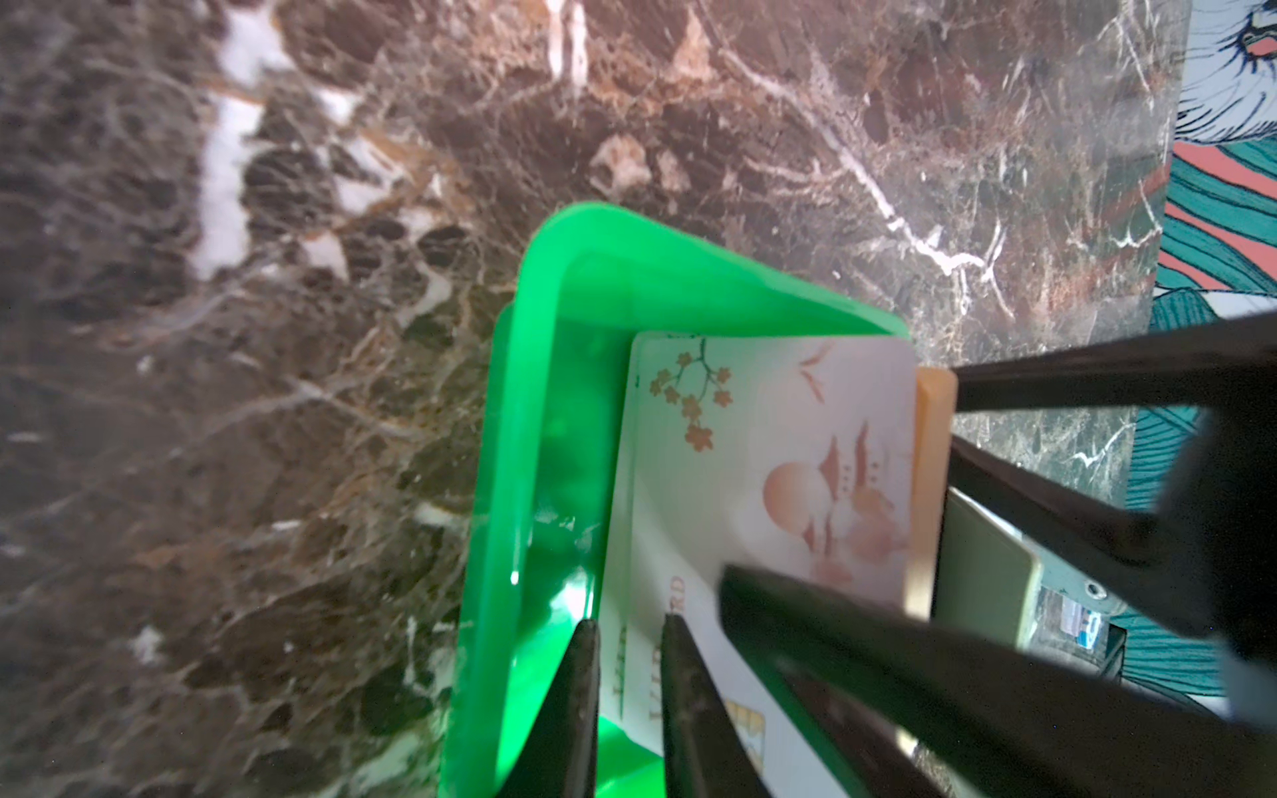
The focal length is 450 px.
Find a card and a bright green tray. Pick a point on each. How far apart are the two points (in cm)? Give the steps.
Card: pixel (773, 425), depth ≈ 8.8 cm
Bright green tray: pixel (556, 472), depth ≈ 10.2 cm
Gap in the image plane ≈ 4.6 cm
Depth gap = 10.2 − 8.8 = 1.4 cm
Total distance = √(gap in the image plane² + depth gap²) = √(4.6² + 1.4²) = 4.8 cm
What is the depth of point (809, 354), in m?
0.085
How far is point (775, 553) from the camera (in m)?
0.087
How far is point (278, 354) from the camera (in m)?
0.074
